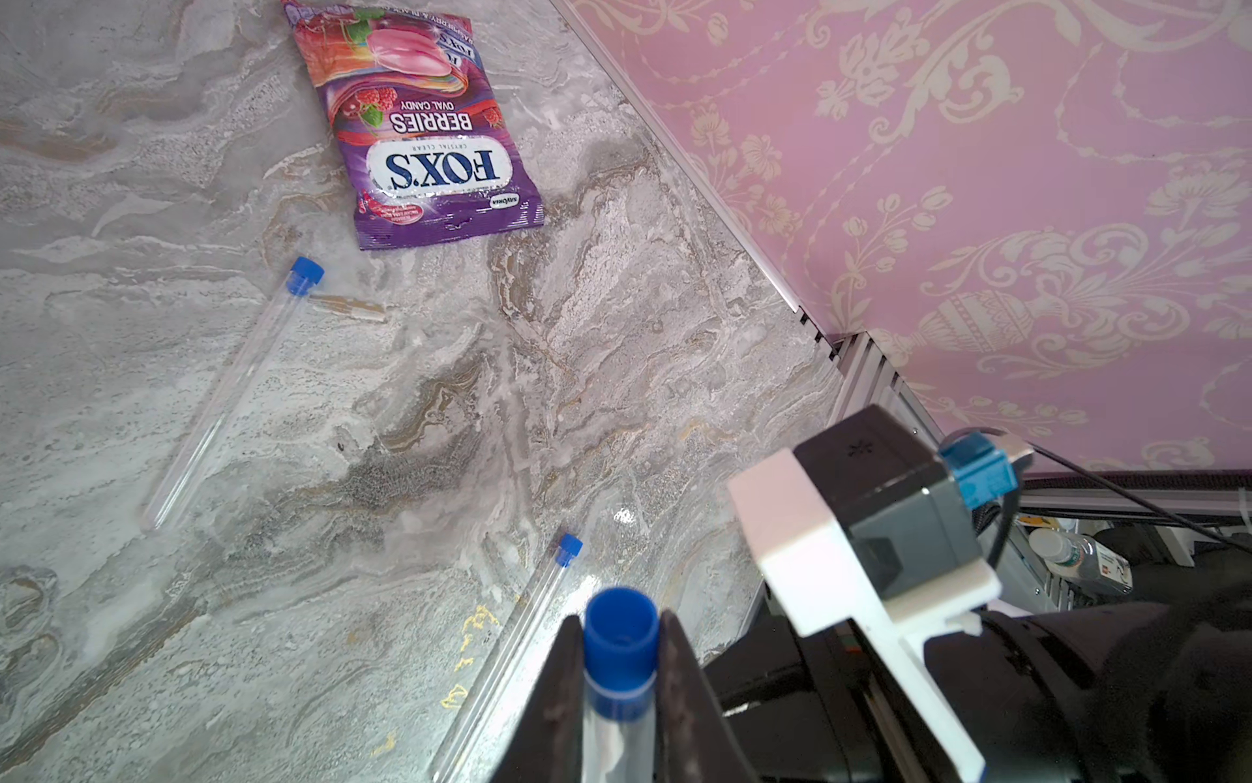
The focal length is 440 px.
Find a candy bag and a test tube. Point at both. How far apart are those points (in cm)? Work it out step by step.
Candy bag: pixel (437, 175), depth ≈ 30.4 cm
Test tube: pixel (171, 498), depth ≈ 23.6 cm
Offset in the image plane ≈ 22.5 cm
Depth offset = 30.4 − 23.6 = 6.8 cm
Total distance = √(offset in the image plane² + depth offset²) = √(22.5² + 6.8²) = 23.5 cm
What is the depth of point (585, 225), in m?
0.388
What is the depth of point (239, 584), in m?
0.244
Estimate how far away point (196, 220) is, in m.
0.260
